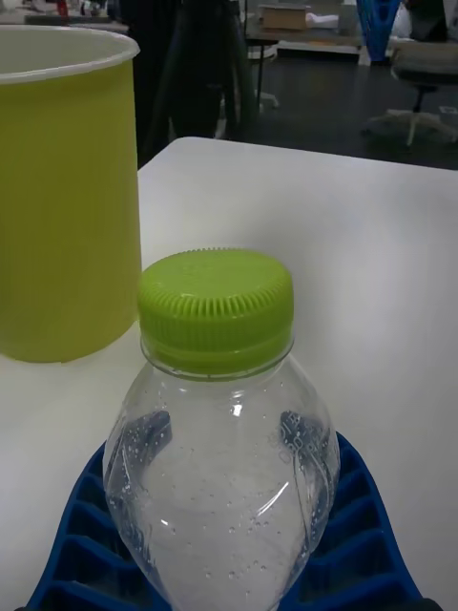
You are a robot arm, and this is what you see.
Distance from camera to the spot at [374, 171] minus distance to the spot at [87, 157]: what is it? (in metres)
0.436 m
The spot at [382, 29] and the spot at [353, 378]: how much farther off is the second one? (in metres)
0.214 m
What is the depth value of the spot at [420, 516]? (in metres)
0.250 m
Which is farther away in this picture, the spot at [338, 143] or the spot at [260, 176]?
the spot at [338, 143]
